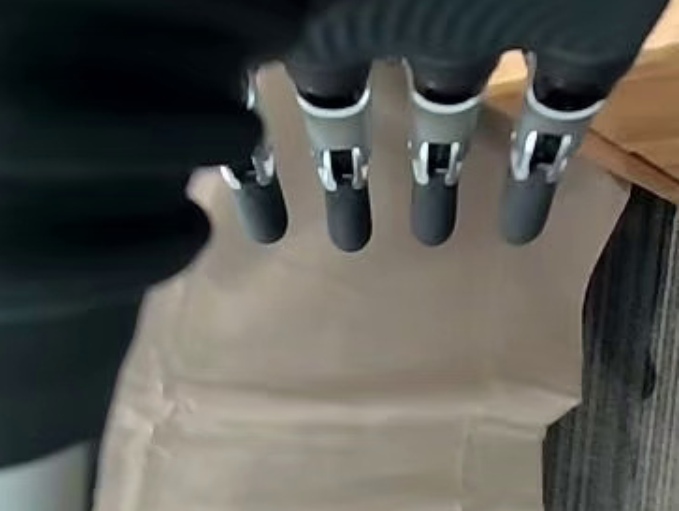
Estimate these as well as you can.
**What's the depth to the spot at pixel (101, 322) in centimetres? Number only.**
6.4

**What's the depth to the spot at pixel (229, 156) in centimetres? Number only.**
6.9

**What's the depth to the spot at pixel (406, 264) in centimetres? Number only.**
42.6

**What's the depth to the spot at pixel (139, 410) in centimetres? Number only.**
32.3

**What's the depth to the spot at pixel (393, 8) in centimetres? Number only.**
8.1

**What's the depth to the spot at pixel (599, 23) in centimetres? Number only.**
8.8

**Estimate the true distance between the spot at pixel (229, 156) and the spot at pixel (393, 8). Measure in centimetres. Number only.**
3.1

